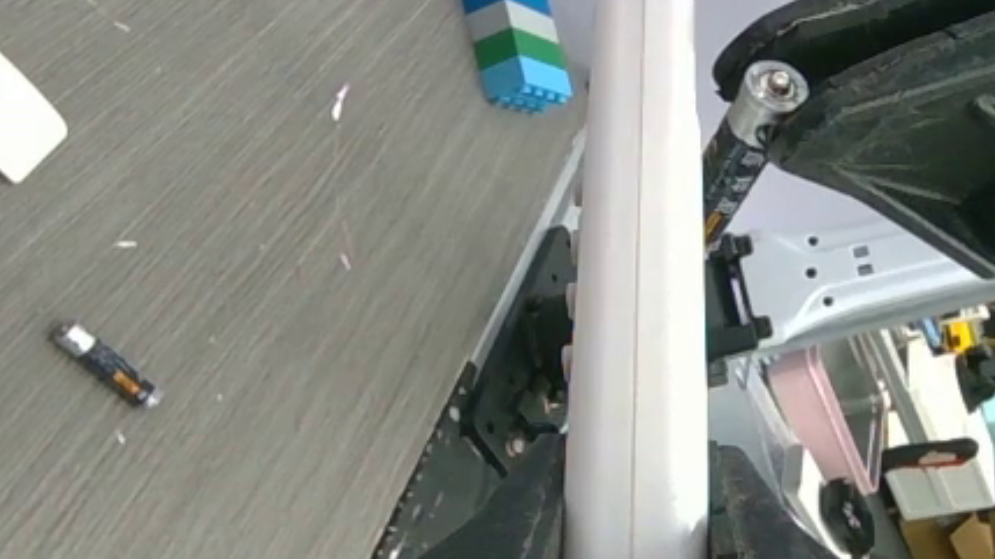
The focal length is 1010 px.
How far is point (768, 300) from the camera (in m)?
0.560
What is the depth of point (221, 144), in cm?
44.5
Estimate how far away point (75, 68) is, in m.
0.387
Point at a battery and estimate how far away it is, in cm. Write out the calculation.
Location: (80, 344)
Edge pixels: (58, 327), (157, 403)
Apparent size = √((157 - 58)² + (403 - 327)²) = 125 px
Actual size ≈ 4.4 cm
Distance from the camera = focal length × actual size / apparent size = 1010 × 4.4 / 125 = 35.6 cm
